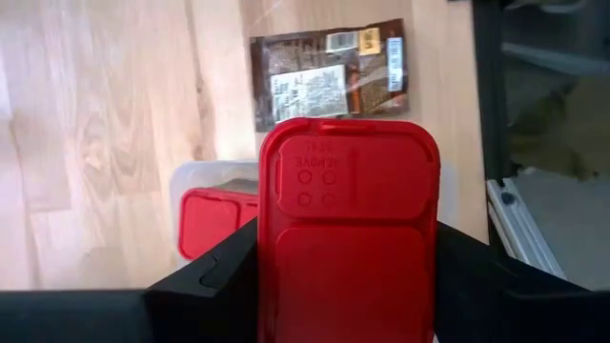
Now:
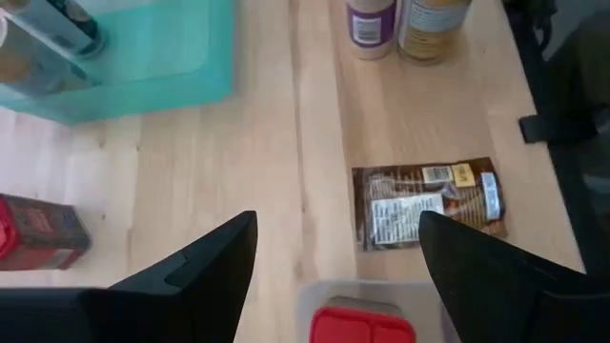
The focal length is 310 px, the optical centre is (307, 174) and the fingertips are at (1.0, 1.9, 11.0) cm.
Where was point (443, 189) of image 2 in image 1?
[346, 59]
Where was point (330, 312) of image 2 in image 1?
[199, 193]
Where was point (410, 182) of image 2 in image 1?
[312, 52]
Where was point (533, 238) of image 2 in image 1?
[436, 111]
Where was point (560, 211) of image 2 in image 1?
[471, 79]
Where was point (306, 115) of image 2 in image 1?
out of view
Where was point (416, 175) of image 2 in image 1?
[320, 44]
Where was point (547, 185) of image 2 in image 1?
[462, 51]
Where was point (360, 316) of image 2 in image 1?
[231, 197]
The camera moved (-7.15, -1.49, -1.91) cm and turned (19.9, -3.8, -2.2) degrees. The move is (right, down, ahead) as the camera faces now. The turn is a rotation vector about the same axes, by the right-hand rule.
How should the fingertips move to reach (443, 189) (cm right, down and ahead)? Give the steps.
Same point in image 1: (346, 59)
Lens distortion: small
Without the rotation = (346, 59) rotated by (-19.9, 3.8, 2.2) degrees = (366, 173)
Parallax in x = 366 - 443 = -77 px
Pixels from centre = 366 - 307 = 59 px
Depth = (focal length × move right - pixels from centre × move ahead) / parallax = (310 × (-7.15) - 59 × (-1.91)) / (-77) = (-2216.5 - (-112.69)) / (-77) = -2103.81 / (-77) = 27.3 cm
Right of the camera = (x - centre x) × depth / focal length = (443 - 307) × 27.3 / 310 = 12.0 cm
Down from the camera = (y - centre y) × depth / focal length = (189 - 174) × 27.3 / 310 = 1.3 cm
From the fingertips = (right, down, depth) - fingertips = (12.0, 1.3, 27.3) - (1.0, 1.9, 11.0) = (11.0, -0.6, 16.3) cm
Would closing now pinch that exact spot? no
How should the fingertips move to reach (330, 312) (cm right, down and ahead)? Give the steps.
Same point in image 1: (199, 193)
Lens distortion: small
Without the rotation = (199, 193) rotated by (-19.9, 3.8, 2.2) degrees = (211, 302)
Parallax in x = 211 - 330 = -119 px
Pixels from centre = 211 - 307 = -96 px
Depth = (focal length × move right - pixels from centre × move ahead) / parallax = (310 × (-7.15) - (-96) × (-1.91)) / (-119) = (-2216.5 - 183.36) / (-119) = -2399.86 / (-119) = 20.2 cm
Right of the camera = (x - centre x) × depth / focal length = (330 - 307) × 20.2 / 310 = 1.5 cm
Down from the camera = (y - centre y) × depth / focal length = (312 - 174) × 20.2 / 310 = 9.0 cm
From the fingertips = (right, down, depth) - fingertips = (1.5, 9.0, 20.2) - (1.0, 1.9, 11.0) = (0.5, 7.1, 9.2) cm
Would closing now pinch that exact spot? no
